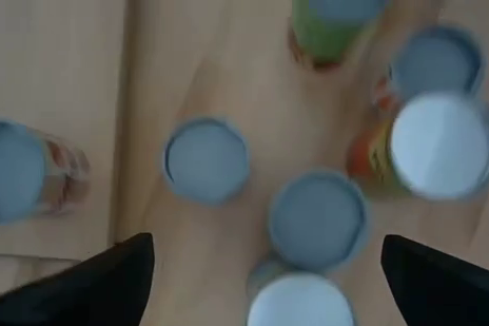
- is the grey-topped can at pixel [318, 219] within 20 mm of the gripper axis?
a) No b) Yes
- a) No
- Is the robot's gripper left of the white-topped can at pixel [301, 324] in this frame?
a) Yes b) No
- a) Yes
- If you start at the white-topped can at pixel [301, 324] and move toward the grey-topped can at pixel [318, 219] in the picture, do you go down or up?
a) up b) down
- a) up
